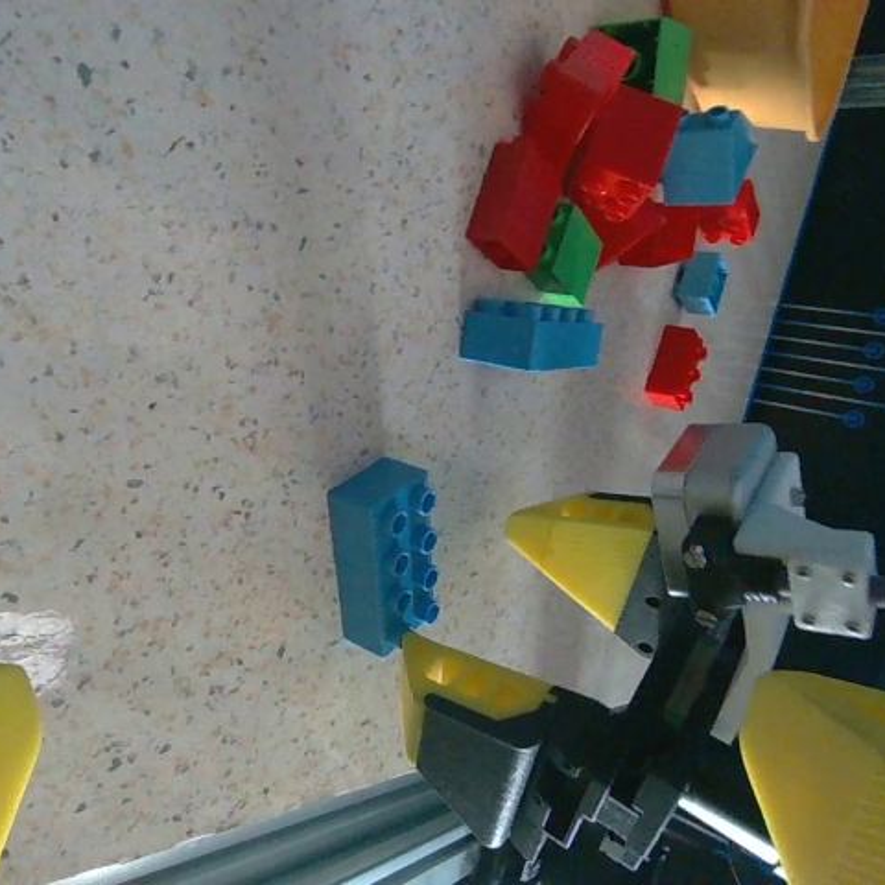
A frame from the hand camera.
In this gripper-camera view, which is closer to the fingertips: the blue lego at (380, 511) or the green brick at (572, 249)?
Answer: blue lego
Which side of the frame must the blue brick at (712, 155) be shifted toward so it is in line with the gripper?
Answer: left
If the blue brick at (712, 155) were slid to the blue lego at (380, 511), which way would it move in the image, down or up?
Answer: down
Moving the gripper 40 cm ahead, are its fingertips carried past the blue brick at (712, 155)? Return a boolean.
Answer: true
